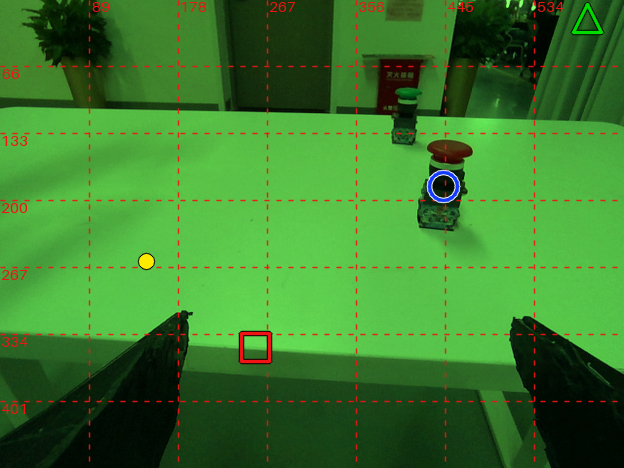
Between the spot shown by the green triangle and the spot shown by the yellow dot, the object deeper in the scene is the spot shown by the green triangle.
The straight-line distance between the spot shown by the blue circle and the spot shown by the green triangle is 131.5 cm.
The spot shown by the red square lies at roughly 24.3 cm from the camera.
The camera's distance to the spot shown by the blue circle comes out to 34.8 cm.
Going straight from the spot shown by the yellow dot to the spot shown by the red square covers 14.0 cm.
